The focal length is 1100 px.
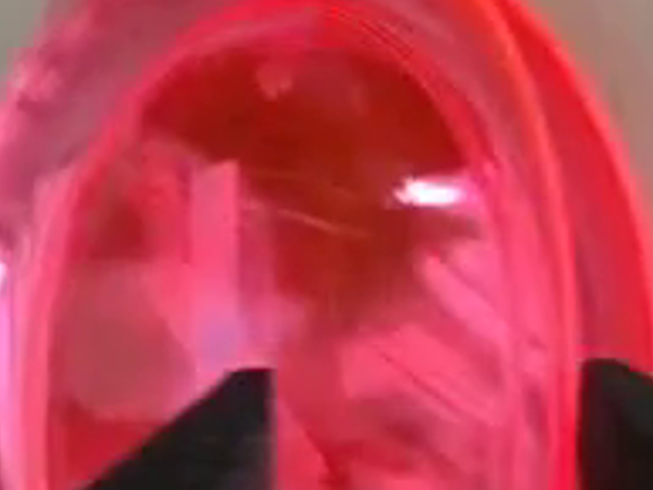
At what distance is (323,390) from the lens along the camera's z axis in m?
0.176

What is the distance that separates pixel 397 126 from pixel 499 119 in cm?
2.2

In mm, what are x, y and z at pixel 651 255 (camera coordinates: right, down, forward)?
(45, 1, 152)

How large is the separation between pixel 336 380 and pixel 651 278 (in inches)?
2.08

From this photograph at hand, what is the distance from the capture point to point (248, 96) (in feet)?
0.631

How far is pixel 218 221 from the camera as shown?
0.195m

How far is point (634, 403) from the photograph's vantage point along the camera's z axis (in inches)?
3.68

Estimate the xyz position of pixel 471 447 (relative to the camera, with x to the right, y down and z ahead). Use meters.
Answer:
(0.021, 0.029, 0.159)

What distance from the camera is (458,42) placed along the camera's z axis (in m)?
0.160

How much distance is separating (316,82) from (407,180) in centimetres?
2.5

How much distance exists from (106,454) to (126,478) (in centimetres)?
13.4

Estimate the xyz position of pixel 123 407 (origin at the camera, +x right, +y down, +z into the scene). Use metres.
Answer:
(-0.038, 0.030, 0.206)

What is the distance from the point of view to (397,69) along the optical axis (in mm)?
171

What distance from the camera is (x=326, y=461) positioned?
174 mm

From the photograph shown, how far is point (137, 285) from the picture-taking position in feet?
0.676

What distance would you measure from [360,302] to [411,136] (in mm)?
27

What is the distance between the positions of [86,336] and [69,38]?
57mm

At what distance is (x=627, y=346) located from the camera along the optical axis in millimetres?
144
